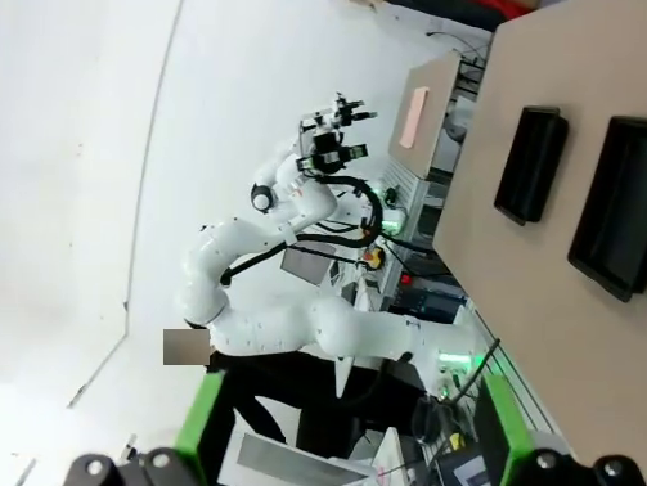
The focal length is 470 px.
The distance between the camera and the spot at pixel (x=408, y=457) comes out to 1.24 metres.
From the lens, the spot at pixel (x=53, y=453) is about 2.17 metres away.
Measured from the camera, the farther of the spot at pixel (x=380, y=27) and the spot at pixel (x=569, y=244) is the spot at pixel (x=380, y=27).
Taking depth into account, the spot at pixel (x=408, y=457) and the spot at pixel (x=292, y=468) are 0.34 metres apart.
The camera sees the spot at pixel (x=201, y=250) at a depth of 0.99 metres.
